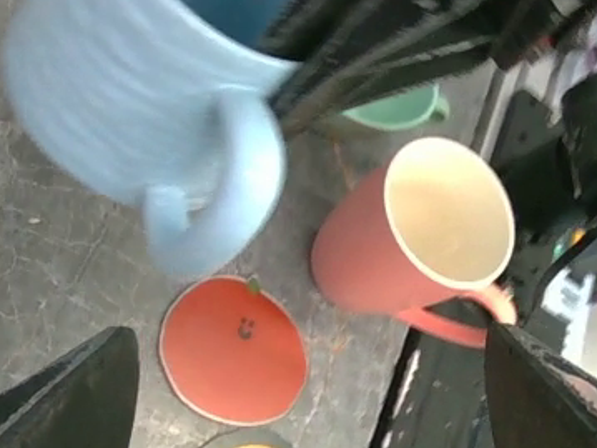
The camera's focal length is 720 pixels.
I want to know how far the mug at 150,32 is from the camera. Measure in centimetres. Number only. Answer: 20
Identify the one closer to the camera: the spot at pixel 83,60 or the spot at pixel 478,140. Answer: spot at pixel 83,60
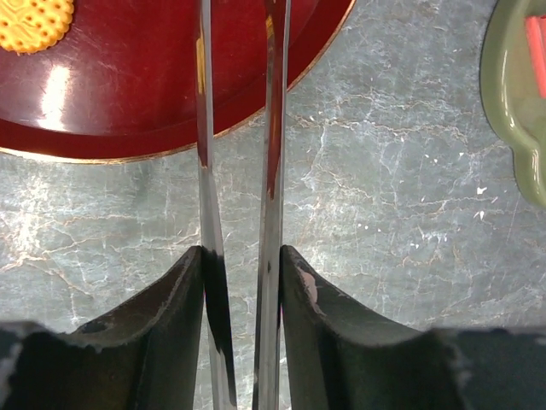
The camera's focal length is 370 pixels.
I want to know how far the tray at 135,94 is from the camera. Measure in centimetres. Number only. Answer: 20
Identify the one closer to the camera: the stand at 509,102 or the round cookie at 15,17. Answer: round cookie
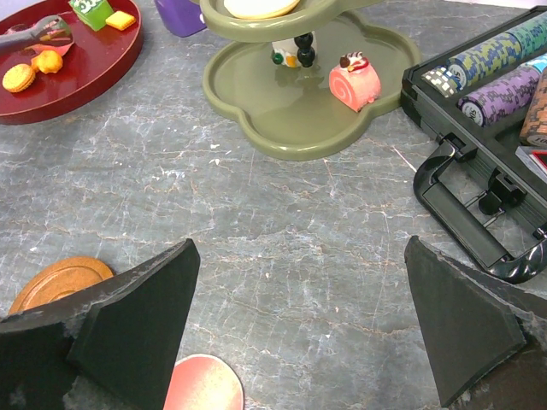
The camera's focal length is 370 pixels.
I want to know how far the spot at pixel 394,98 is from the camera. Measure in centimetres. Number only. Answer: 42
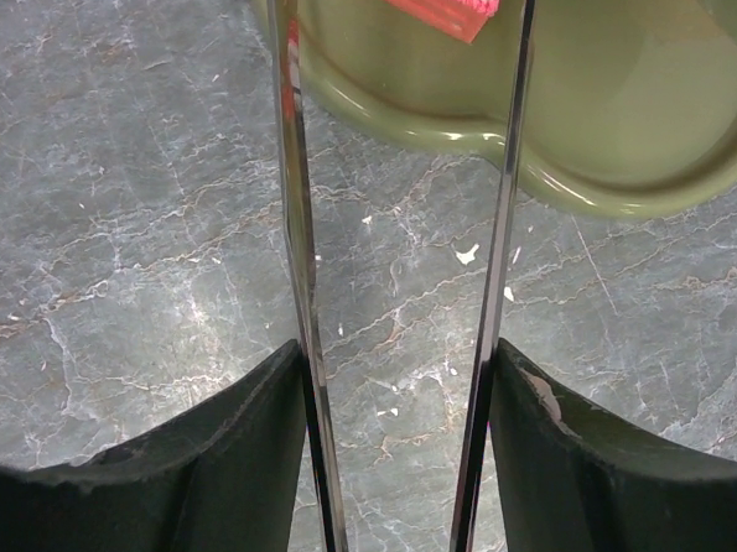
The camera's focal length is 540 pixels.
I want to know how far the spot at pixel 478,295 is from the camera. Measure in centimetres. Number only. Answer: 23
